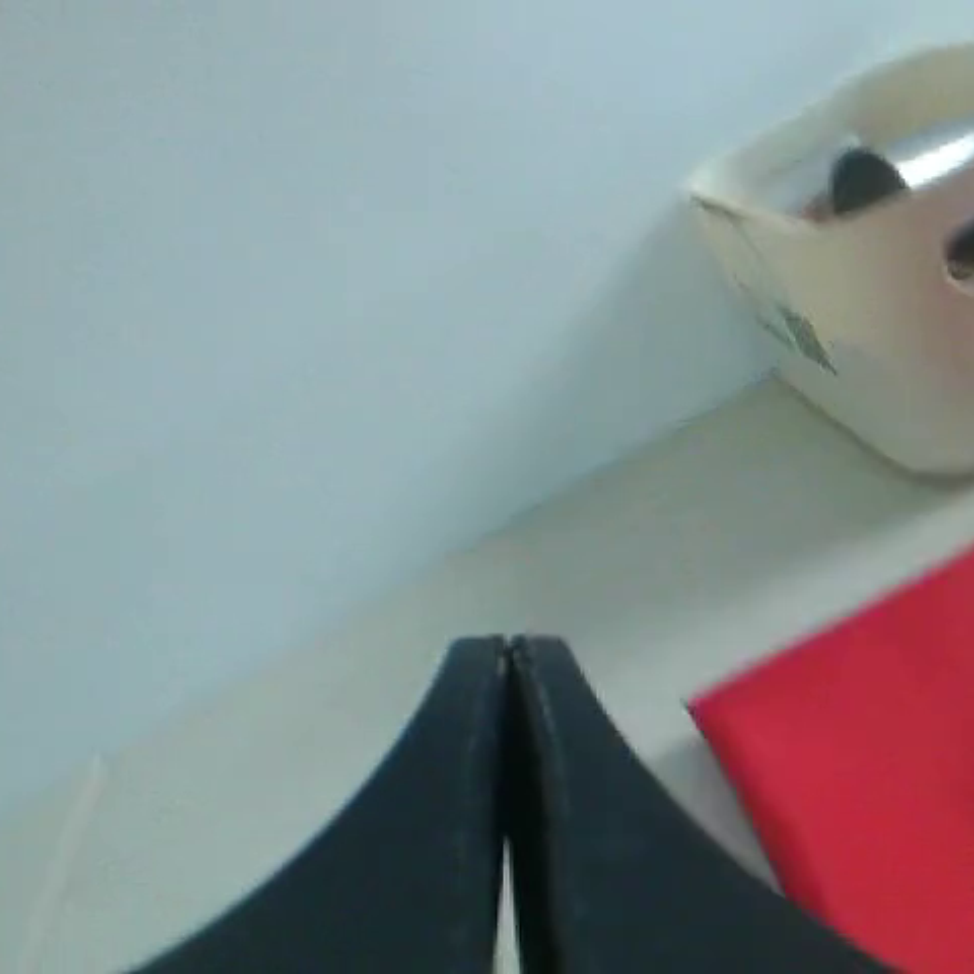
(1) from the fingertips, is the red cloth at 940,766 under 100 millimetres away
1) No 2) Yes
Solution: 1) No
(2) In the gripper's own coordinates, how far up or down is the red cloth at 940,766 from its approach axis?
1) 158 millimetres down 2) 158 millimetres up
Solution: 1) 158 millimetres down
